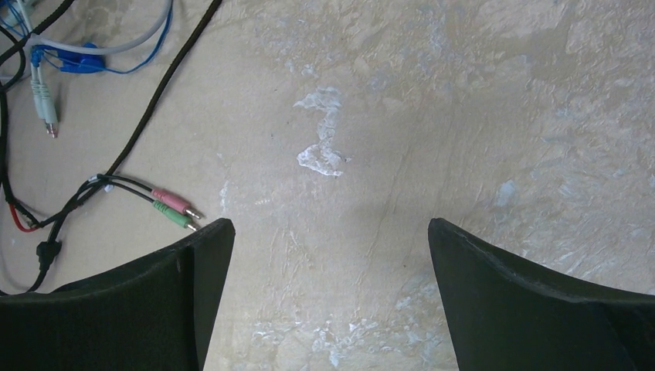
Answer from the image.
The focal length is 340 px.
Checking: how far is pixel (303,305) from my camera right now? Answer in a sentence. The depth of pixel (303,305) is 230 millimeters.
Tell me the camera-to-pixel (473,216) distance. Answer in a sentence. Pixel (473,216) has a depth from the camera of 193 millimeters.
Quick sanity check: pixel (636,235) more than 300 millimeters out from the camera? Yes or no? no
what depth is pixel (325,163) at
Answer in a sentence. Measured from the camera, pixel (325,163) is 222 millimeters away.
